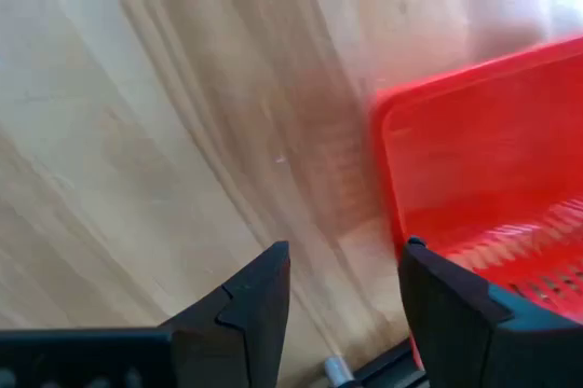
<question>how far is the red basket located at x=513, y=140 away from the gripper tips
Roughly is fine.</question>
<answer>About 5 in.</answer>
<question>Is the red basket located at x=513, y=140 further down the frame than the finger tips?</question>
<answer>No.</answer>
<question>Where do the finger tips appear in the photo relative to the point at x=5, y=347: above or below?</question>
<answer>Above.</answer>
